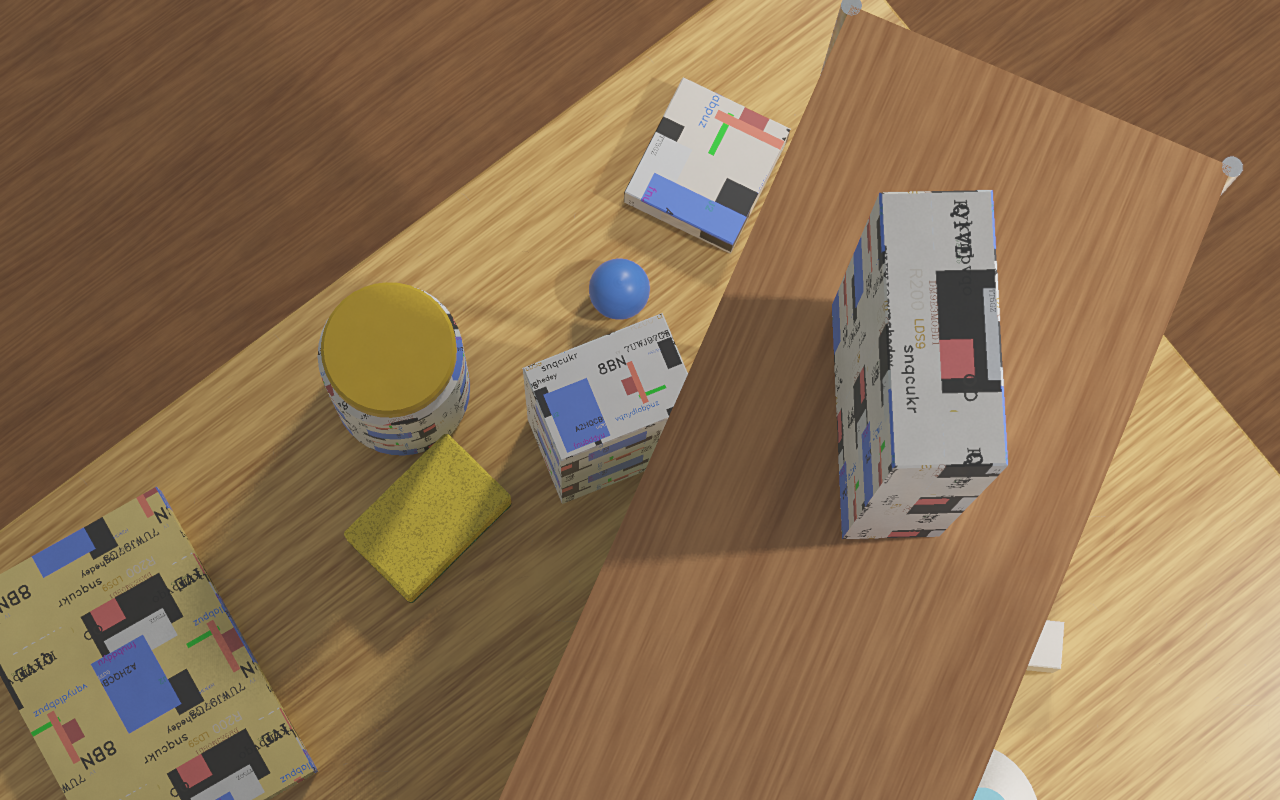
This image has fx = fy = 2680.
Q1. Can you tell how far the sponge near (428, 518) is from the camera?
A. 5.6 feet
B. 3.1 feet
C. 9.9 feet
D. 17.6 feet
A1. A. 5.6 feet

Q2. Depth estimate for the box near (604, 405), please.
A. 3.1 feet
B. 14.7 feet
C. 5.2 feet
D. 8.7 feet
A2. C. 5.2 feet

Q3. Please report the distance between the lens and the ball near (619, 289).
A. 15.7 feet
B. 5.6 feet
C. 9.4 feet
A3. B. 5.6 feet

